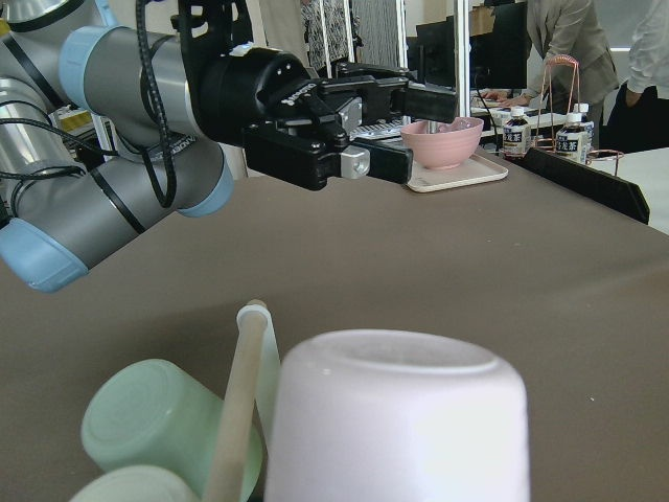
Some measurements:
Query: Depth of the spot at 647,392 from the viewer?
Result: 42.1 centimetres
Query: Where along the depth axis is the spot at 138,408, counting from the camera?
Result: 24.8 centimetres
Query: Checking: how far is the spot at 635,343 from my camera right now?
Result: 48.3 centimetres
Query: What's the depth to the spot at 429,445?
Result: 8.6 centimetres
